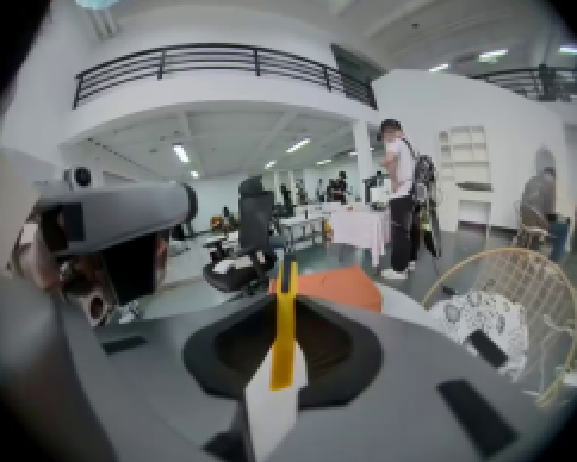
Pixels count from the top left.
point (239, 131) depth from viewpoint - 2.94m
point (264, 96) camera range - 1.72m
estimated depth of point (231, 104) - 1.67m
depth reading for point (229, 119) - 2.38m
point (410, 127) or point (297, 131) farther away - point (297, 131)
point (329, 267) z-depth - 1.79m
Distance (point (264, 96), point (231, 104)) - 0.49m
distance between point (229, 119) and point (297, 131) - 1.91m
